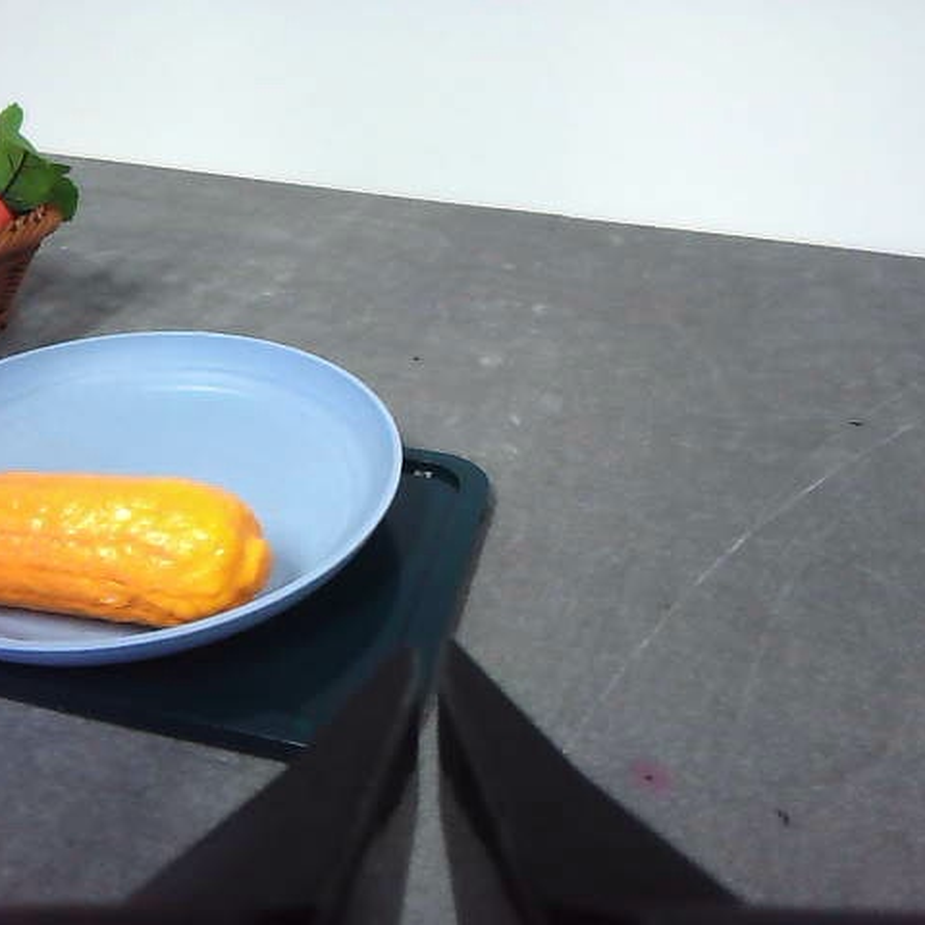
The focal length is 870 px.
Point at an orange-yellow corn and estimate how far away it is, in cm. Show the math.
Pixel: (60, 546)
Edges: (59, 613), (65, 475)
Apparent size = √((65 - 59)² + (613 - 475)²) = 138 px
Real size ≈ 4.3 cm
Distance = focal length × real size / apparent size = 870 × 4.3 / 138 = 27.1 cm
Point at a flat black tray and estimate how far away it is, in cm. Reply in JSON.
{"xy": [370, 636], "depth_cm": 29.1}
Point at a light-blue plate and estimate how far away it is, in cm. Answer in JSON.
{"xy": [224, 415], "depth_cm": 39.0}
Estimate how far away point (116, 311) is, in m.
0.506
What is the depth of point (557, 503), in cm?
36.4
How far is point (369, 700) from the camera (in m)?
0.100
